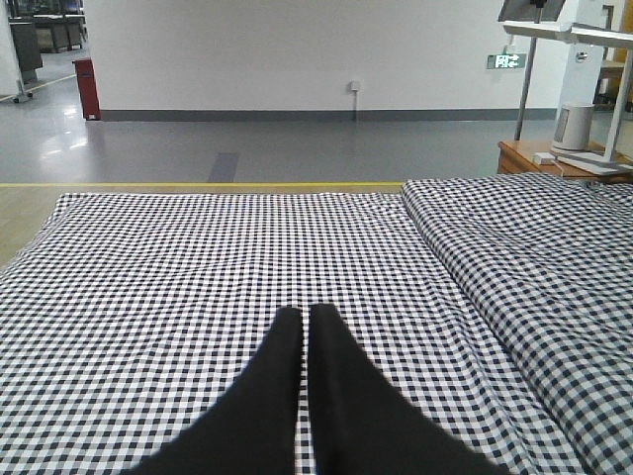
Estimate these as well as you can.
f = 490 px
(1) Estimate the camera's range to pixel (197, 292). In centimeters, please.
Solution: About 99.5 centimeters
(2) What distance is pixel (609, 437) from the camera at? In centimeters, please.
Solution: About 58.9 centimeters
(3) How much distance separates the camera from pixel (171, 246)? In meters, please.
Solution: About 1.186 meters
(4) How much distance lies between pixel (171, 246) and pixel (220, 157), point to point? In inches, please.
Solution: About 101.3 inches
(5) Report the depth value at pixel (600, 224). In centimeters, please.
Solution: About 110.9 centimeters
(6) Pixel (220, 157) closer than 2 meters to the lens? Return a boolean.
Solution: False
